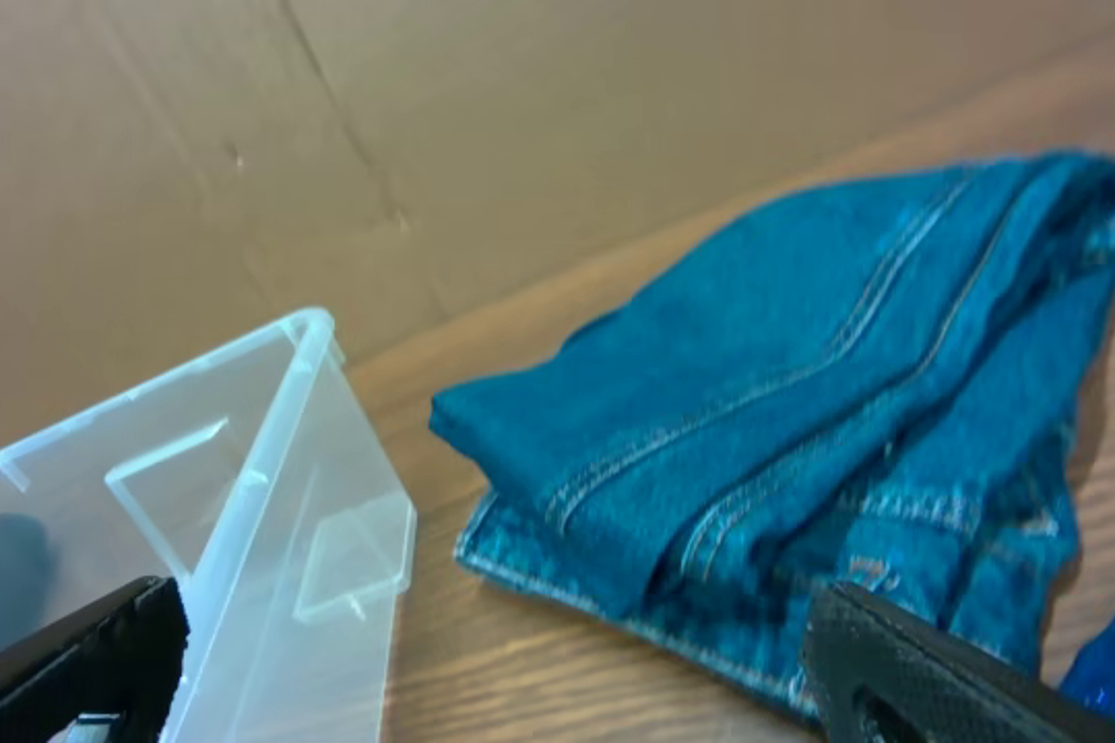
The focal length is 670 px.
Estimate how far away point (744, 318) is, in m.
0.342
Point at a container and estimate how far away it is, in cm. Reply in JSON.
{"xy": [259, 477], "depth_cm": 24.9}
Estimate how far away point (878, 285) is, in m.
0.305
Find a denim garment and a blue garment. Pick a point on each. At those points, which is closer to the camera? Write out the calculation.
Denim garment: at (791, 430), depth ≈ 25.4 cm
Blue garment: at (1111, 682), depth ≈ 17.5 cm
Comparison: 17.5 < 25.4
Closer to the camera: blue garment
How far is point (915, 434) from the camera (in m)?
0.254
